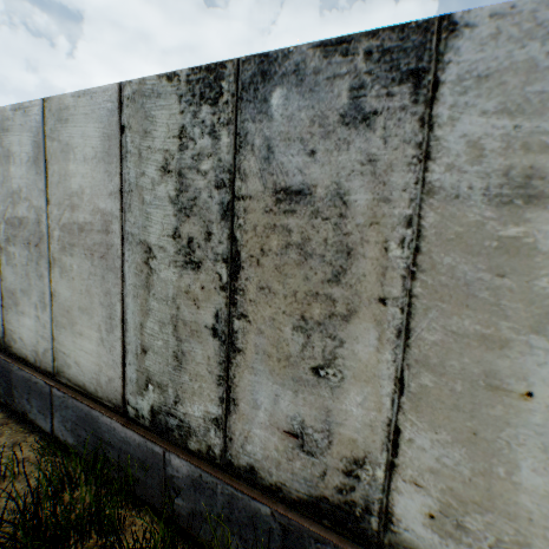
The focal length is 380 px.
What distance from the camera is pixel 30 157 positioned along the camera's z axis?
402 cm

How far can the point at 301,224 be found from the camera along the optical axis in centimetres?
231

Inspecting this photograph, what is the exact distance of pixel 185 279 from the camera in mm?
2928

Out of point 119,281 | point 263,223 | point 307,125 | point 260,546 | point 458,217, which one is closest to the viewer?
point 458,217

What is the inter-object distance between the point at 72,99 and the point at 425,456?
13.1ft

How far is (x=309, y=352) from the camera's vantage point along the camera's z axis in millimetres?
2383

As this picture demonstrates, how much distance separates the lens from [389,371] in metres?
2.11

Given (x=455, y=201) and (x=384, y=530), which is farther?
(x=384, y=530)

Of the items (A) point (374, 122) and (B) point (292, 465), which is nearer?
(A) point (374, 122)

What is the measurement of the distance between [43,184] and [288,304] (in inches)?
122

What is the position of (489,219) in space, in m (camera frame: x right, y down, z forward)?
(1.01, -0.26, 1.75)

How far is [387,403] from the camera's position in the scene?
2.13m

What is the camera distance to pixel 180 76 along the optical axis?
272 centimetres

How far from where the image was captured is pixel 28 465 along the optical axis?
412cm

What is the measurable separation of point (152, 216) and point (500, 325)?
2.52 metres

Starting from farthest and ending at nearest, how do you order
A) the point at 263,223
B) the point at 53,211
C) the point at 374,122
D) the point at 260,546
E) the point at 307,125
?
the point at 53,211 → the point at 260,546 → the point at 263,223 → the point at 307,125 → the point at 374,122

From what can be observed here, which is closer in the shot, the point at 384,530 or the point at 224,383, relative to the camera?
the point at 384,530

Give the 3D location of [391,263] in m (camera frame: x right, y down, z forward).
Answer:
(0.64, -0.06, 2.03)

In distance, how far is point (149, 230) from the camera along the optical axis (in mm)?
3100

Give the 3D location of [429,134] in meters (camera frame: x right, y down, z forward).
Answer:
(0.77, -0.70, 1.85)

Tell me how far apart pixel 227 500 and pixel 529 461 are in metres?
2.09

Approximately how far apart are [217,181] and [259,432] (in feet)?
5.89

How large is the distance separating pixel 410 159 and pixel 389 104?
315 mm
